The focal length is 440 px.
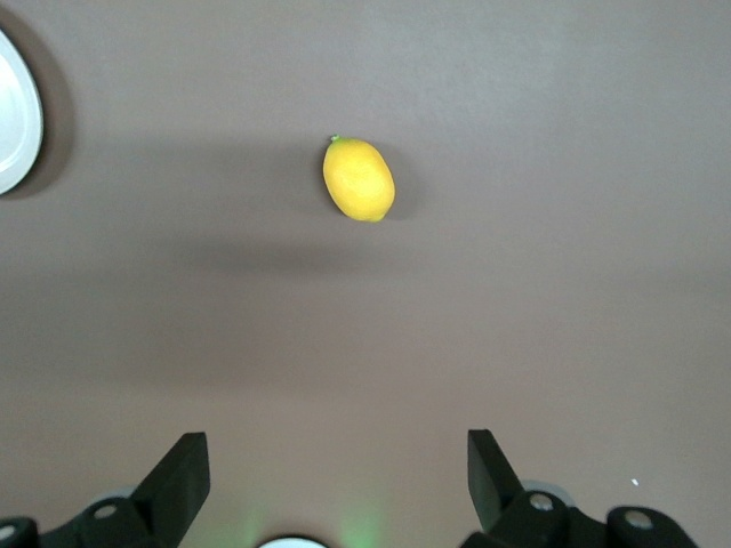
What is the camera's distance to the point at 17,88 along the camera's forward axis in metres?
0.397

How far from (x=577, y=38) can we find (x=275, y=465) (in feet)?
1.846

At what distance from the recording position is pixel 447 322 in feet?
1.588

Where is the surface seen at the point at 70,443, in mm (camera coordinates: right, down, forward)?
(-368, 207, 540)

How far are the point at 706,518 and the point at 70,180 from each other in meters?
0.857

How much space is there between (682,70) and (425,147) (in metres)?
0.239

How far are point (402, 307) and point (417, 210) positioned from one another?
0.106 metres

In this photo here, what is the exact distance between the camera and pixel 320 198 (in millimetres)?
439

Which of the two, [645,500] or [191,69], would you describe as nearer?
[191,69]

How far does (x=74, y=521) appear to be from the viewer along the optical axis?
0.100 m

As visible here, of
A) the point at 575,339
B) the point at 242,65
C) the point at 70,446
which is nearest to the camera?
the point at 242,65

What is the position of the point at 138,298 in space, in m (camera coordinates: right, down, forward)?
(-0.249, 0.025, 0.476)

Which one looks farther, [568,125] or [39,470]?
[39,470]

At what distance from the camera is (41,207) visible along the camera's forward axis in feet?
1.451

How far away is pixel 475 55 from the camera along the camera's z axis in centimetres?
39.2

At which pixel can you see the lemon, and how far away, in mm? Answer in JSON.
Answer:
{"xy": [358, 179], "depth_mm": 388}

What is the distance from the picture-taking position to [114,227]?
449 millimetres

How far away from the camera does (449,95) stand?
0.405 meters
